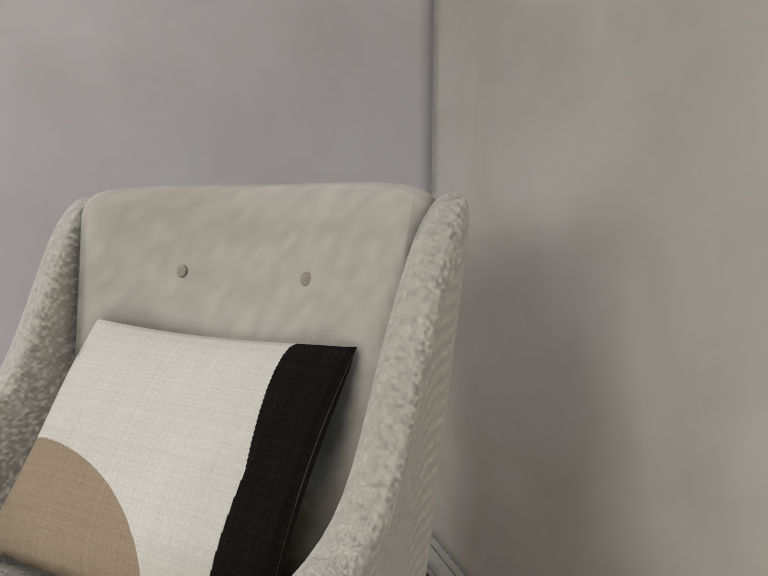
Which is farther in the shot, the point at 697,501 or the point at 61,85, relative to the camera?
the point at 61,85

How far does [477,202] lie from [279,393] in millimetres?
813

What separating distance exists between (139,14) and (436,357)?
1.160 meters

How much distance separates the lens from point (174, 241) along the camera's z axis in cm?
107.5

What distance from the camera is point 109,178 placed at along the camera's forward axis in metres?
1.508

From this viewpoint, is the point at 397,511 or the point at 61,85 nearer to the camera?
the point at 397,511

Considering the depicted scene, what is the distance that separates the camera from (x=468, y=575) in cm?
158.8

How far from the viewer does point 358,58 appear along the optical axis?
164.9 centimetres

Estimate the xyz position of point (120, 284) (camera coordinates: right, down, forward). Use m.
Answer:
(-0.424, -0.006, 1.082)

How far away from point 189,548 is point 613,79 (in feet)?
2.867

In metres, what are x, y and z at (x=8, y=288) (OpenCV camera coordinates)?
(-0.822, 0.001, 1.470)

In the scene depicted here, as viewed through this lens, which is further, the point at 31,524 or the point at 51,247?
the point at 51,247

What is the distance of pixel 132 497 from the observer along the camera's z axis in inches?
31.28

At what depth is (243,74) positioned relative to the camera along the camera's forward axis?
157.1 centimetres

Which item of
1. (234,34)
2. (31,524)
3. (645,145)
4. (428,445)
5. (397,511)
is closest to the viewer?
(397,511)

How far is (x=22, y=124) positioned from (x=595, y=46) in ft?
3.858

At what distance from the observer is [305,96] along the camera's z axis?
1.620 meters

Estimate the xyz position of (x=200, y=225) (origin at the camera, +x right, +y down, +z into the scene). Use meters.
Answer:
(-0.292, -0.099, 1.068)

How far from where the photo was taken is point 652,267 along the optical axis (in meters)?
0.951

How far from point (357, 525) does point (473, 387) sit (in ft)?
2.911

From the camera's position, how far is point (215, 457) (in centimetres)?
78.7

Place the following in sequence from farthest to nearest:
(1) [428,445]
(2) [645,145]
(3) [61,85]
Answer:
1. (3) [61,85]
2. (2) [645,145]
3. (1) [428,445]

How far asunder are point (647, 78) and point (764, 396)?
0.461 m
